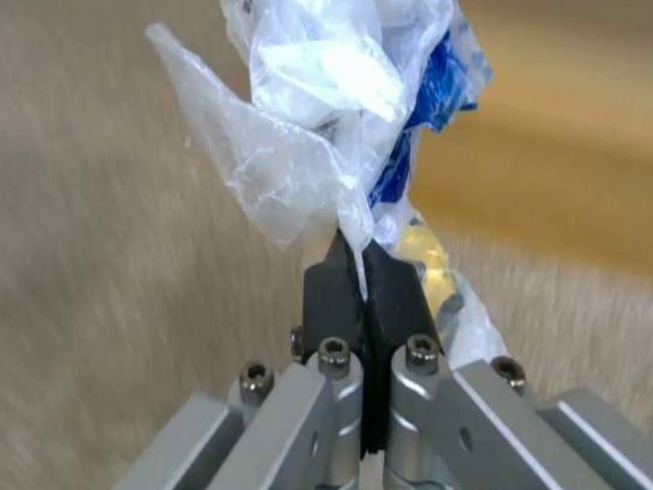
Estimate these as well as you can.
Operator: Depth reading at the spot at (x=519, y=47)?
1) 97.6cm
2) 28.8cm
3) 53.0cm
4) 15.6cm
Robot: 2
Operator: Estimate the distance that separates the spot at (x=616, y=129) and the spot at (x=616, y=100). Give it in centimetres.
Robot: 1.5cm
Operator: Which one is less deep in the scene, the spot at (x=337, y=1) or the spot at (x=138, y=323)?
1) the spot at (x=138, y=323)
2) the spot at (x=337, y=1)
Robot: 2
Operator: Work out how far the spot at (x=144, y=305) is from the camera's viewpoint.
1) 25.1cm
2) 12.4cm
3) 6.2cm
4) 50.5cm
Robot: 1
Operator: distance from camera to the spot at (x=616, y=129)?
1) 54.0cm
2) 27.2cm
Robot: 2
Operator: Camera-to-spot at (x=616, y=100) range?
1) 55.8cm
2) 27.3cm
Robot: 2
